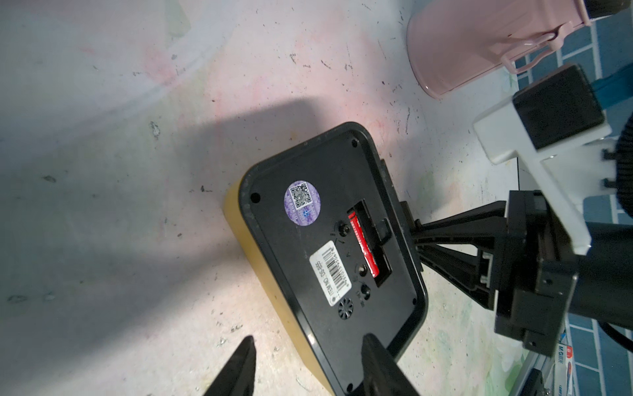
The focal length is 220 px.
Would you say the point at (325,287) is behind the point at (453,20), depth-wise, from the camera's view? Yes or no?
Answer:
No
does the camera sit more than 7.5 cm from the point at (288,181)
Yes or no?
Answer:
Yes
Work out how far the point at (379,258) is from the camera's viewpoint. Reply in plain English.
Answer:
The camera is 14.9 cm from the point at (379,258).
